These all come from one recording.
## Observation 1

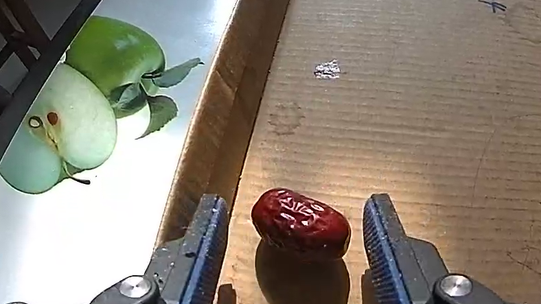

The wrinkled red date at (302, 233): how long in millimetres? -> 30 millimeters.
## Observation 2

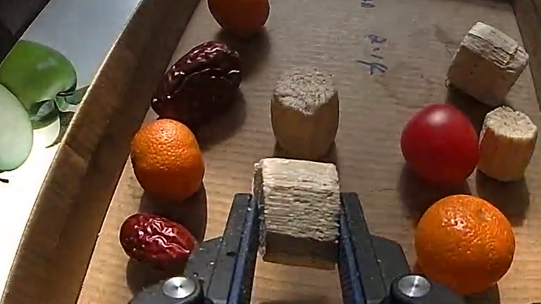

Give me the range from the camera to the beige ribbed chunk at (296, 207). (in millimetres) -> 112 millimeters.
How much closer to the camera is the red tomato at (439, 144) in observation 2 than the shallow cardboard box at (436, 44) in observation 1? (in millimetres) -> 34 millimeters.
